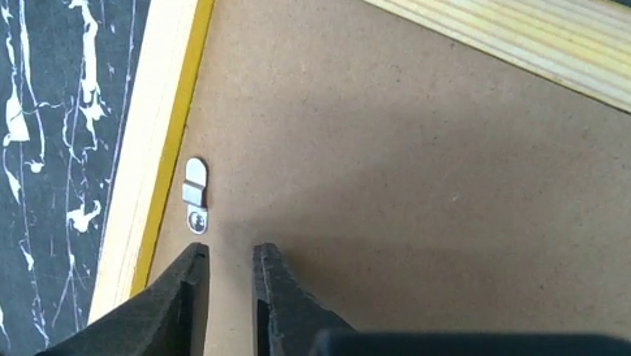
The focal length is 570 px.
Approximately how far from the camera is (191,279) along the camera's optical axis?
113 mm

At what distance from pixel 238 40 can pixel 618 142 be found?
0.088 meters

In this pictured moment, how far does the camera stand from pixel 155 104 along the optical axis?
6.07 inches

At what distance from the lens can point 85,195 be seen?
0.205m

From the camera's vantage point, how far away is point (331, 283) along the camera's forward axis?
152 millimetres

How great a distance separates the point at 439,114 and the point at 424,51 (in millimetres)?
14

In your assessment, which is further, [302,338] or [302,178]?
[302,178]

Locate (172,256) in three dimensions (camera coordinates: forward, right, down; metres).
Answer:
(0.177, -0.046, 0.025)

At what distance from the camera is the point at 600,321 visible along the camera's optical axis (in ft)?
0.403

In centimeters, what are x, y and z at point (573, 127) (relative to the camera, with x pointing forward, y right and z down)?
(11.5, 5.0, -1.0)

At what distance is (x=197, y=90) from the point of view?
0.505 feet

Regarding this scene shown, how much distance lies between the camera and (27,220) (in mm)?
228

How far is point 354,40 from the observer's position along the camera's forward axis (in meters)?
0.130

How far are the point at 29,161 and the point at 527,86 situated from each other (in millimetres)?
187

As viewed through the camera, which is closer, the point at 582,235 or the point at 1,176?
the point at 582,235

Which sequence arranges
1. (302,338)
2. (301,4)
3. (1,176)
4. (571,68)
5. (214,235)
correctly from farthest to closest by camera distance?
(1,176) > (214,235) > (301,4) > (571,68) > (302,338)

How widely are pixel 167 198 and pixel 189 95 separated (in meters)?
0.035

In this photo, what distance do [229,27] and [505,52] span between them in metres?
0.068

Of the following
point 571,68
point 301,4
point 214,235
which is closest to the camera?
point 571,68

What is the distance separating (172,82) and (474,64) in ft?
0.251

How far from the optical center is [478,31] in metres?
0.111

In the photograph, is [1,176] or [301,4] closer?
[301,4]

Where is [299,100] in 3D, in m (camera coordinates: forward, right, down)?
(0.140, -0.004, -0.019)
